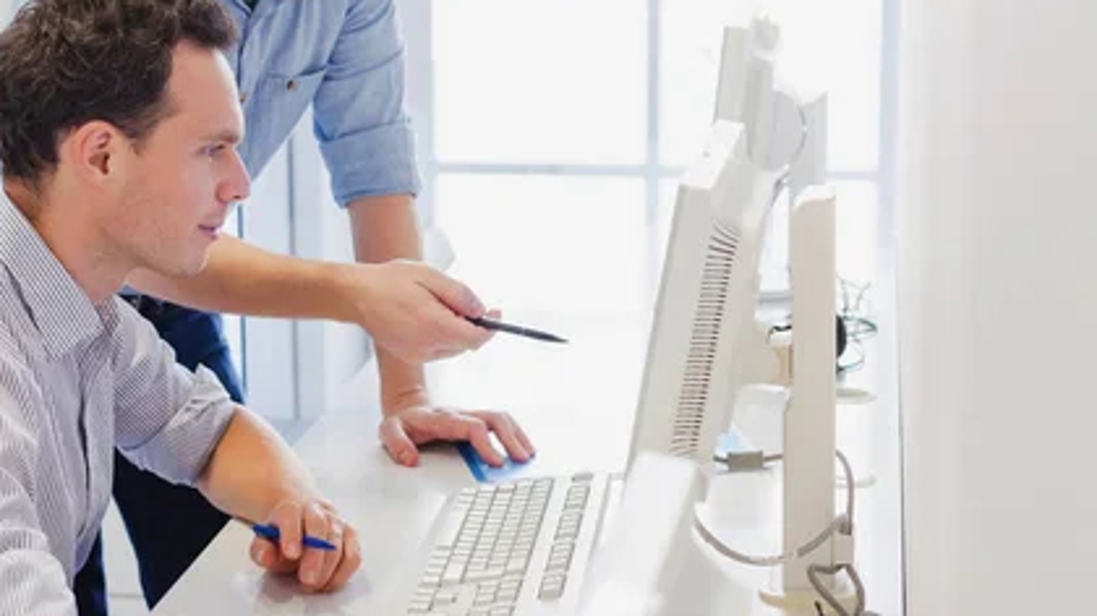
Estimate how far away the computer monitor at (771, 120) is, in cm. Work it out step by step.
Opposite edges: (723, 29), (825, 181)
Actual size ≈ 16.9 cm
Apparent size = √((825 − 723)² + (181 − 29)²) = 183 px
Focal length ≈ 1880 px
Distance from the camera = focal length × actual size ÷ apparent size = 1880 × 16.9 ÷ 183 = 173.6 cm
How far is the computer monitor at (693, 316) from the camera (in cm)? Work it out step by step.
Opposite edges: (740, 124), (674, 457)
Actual size ≈ 22.1 cm
Apparent size = √((740 − 674)² + (457 − 124)²) = 339 px
Distance from the camera = focal length × actual size ÷ apparent size = 1880 × 22.1 ÷ 339 = 122.6 cm
